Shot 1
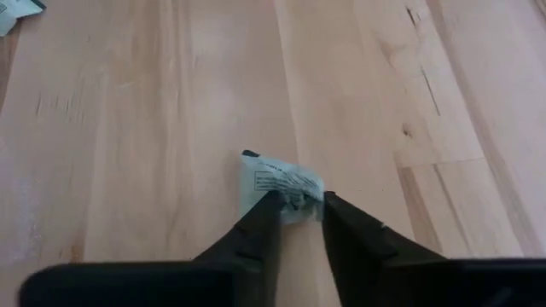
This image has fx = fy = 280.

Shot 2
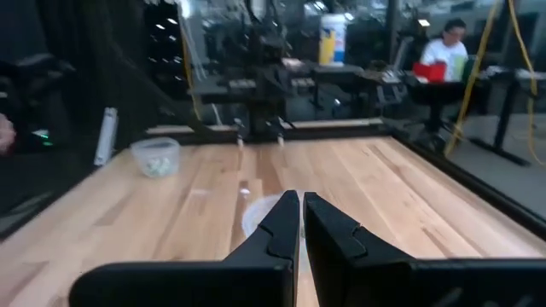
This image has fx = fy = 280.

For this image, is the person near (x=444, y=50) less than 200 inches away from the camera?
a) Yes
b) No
a) Yes
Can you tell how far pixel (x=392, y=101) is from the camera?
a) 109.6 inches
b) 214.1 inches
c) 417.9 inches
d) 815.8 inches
a) 109.6 inches
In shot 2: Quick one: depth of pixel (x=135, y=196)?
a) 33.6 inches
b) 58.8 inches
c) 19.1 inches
c) 19.1 inches
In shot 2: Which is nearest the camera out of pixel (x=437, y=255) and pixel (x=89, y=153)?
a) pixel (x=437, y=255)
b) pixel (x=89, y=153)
a) pixel (x=437, y=255)
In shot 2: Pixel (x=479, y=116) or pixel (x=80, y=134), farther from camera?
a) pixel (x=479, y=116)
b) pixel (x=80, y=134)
a) pixel (x=479, y=116)
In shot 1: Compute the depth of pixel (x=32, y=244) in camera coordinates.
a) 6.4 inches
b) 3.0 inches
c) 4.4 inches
c) 4.4 inches
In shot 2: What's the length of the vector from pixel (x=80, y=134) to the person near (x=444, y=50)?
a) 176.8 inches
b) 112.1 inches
b) 112.1 inches
